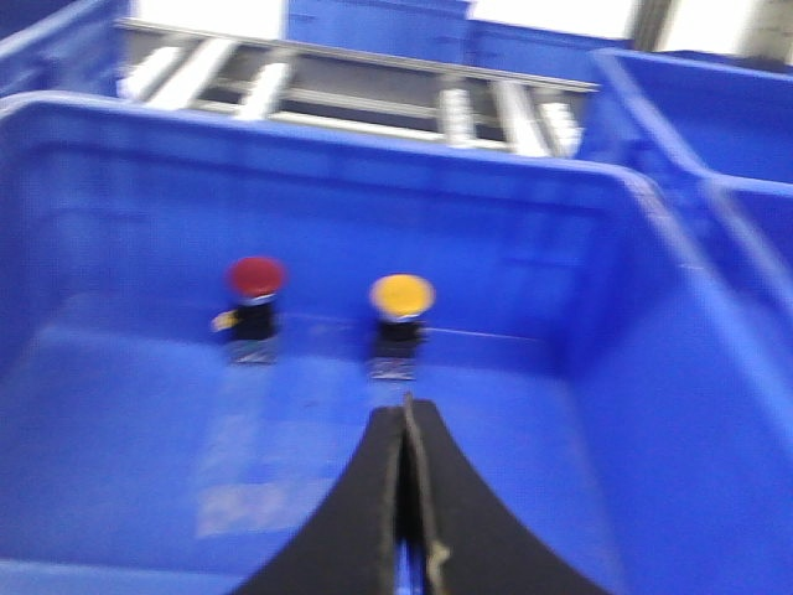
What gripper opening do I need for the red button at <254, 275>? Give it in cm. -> 4 centimeters
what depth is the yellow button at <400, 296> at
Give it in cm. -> 41 centimeters
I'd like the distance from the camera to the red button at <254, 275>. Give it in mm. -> 408 millimeters
